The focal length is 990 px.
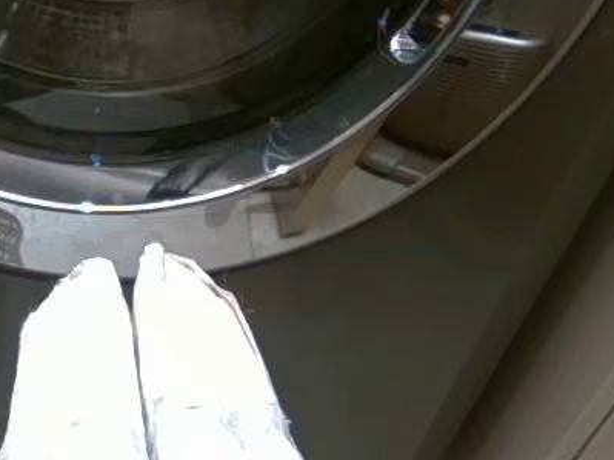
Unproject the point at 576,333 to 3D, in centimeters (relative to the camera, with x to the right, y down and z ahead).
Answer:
(18.6, 7.6, 78.4)

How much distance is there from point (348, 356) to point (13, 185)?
284 millimetres

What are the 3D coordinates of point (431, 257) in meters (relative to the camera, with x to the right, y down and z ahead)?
(0.076, 0.019, 0.691)

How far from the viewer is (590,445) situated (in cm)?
79.8

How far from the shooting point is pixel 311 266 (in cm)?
68.3

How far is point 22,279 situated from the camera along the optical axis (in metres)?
0.666

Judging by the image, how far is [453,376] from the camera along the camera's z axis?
2.542 ft

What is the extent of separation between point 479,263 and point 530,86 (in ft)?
0.494

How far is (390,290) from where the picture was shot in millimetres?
707

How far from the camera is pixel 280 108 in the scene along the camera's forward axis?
596mm

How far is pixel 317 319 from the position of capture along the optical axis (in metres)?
0.720

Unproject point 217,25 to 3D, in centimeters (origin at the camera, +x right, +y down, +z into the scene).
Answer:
(-5.0, -11.0, 55.8)

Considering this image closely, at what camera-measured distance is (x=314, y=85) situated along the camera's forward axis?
0.589m

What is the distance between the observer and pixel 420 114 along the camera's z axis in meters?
0.586
